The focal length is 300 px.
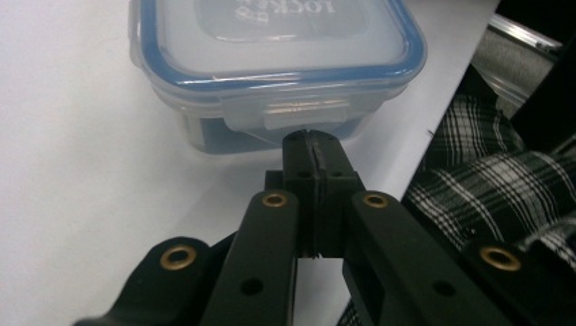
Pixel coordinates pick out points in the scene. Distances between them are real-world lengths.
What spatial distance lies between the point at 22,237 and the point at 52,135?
4.1 cm

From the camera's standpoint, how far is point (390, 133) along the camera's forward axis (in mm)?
146

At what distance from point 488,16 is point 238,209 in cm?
23.1

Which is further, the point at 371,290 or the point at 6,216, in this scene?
the point at 6,216

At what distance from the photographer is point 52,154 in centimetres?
11.5

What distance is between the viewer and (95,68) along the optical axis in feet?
0.447

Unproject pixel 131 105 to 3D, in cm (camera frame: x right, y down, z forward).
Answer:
(-7.0, -2.6, 13.0)

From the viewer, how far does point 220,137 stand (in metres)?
0.117

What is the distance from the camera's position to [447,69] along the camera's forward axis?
17.7 centimetres

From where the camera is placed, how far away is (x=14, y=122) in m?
0.118

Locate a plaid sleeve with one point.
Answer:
(489,169)

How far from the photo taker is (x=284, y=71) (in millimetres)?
88

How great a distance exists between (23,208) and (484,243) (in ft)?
0.466

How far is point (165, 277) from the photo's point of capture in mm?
54

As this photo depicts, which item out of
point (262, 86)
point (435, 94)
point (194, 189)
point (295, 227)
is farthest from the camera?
point (435, 94)

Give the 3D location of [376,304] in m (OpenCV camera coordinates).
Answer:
(0.019, 0.031, 0.064)

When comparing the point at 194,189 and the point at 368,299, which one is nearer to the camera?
the point at 368,299

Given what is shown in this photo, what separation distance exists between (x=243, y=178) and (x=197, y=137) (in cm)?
2.5
